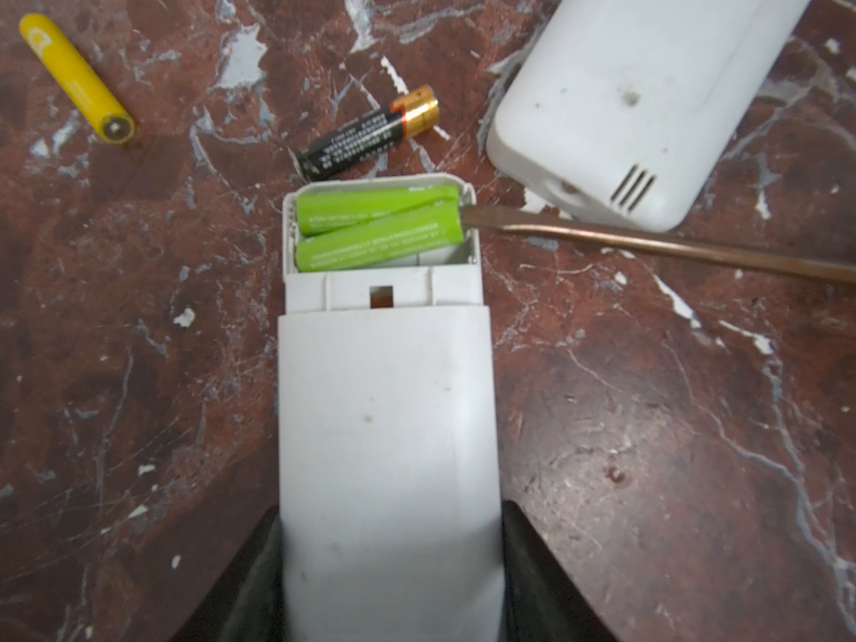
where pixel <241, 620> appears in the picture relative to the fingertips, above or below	below
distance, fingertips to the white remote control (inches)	1.2
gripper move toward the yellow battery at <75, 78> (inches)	3.8 left; 3.9 up; 2.6 forward
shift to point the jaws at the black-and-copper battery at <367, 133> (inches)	0.3 left; 3.4 up
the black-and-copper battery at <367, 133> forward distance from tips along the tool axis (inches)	1.9
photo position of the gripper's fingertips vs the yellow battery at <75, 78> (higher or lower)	lower
